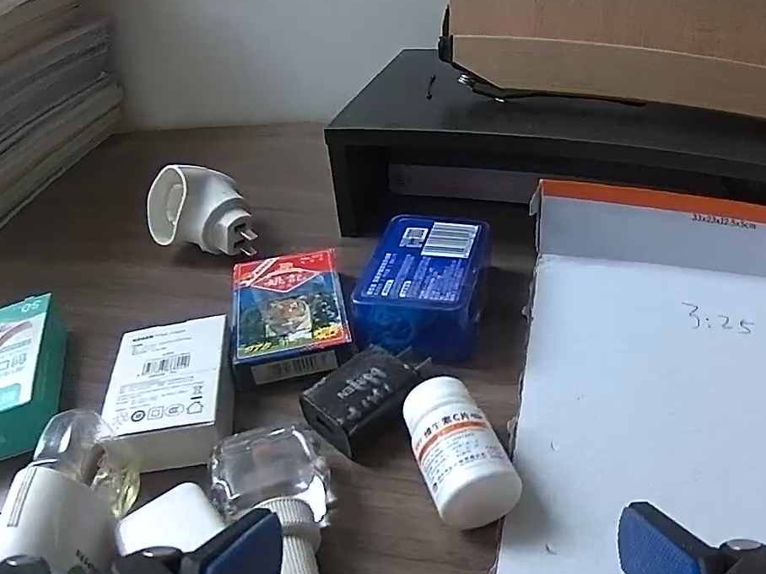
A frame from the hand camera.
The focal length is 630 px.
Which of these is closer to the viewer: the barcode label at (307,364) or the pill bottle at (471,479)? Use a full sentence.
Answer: Of the pill bottle at (471,479) and the barcode label at (307,364), the one nearer the lens is the pill bottle.
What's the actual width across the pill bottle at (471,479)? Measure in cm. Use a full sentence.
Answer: To fit around the pill bottle at (471,479), the fingers should spread 3.1 centimeters.
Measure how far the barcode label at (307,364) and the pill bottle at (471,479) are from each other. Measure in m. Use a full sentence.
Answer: Between the barcode label at (307,364) and the pill bottle at (471,479), the distance is 0.116 meters.
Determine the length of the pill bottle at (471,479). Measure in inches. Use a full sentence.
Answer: Tip to tip, the pill bottle at (471,479) measures about 2.4 inches.
